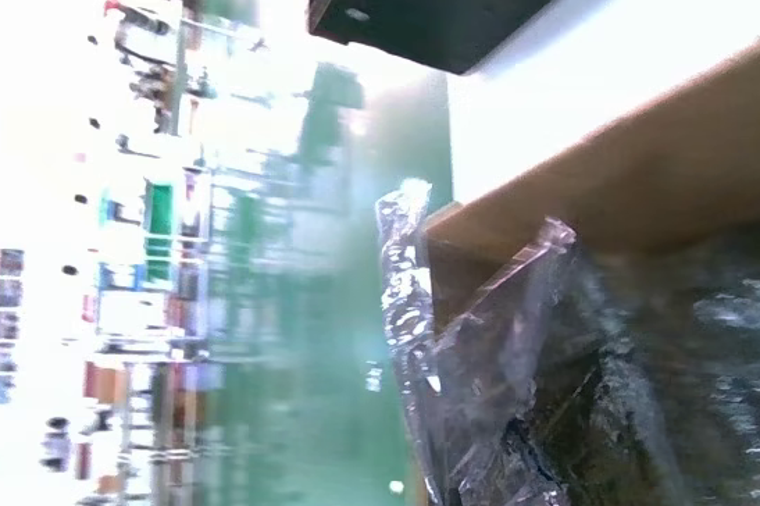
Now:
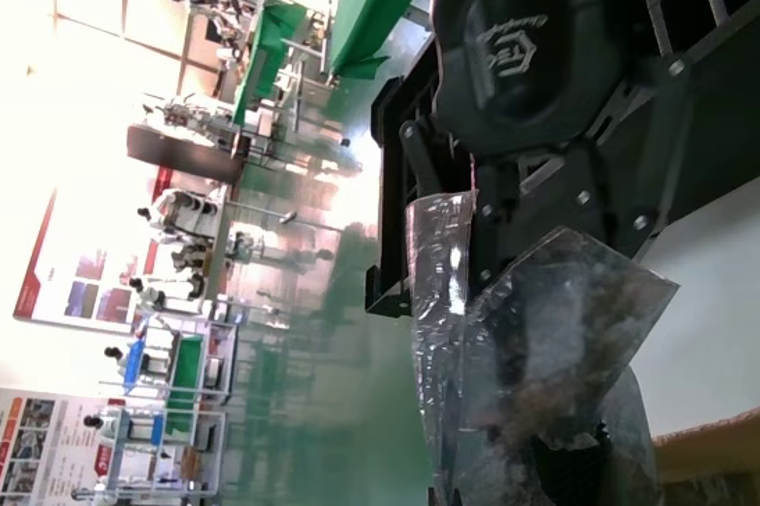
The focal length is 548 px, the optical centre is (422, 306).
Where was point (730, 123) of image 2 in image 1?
out of view
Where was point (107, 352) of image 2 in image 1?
[76, 199]
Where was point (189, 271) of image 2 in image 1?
[150, 105]
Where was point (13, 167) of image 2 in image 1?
out of view
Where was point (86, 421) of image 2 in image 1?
[64, 270]
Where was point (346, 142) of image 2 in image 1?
out of view
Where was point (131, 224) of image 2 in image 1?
[81, 54]
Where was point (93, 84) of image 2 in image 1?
out of view
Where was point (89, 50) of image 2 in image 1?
out of view
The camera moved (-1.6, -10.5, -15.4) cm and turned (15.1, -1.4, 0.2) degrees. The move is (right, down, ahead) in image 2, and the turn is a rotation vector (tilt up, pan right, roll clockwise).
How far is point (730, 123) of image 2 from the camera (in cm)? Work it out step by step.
In image 1: out of view, so can't triangulate
Estimated depth ≈ 36.9 cm
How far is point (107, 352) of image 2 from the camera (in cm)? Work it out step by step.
In image 1: (76, 199)
Lens distortion: small
With the camera's turn undone = (76, 199) rotated by (-15.1, 1.4, -0.2) degrees = (100, 346)
Disparity in x = 100 - 107 = -7 px, too small to triangulate
Estimated depth ≈ 608.1 cm
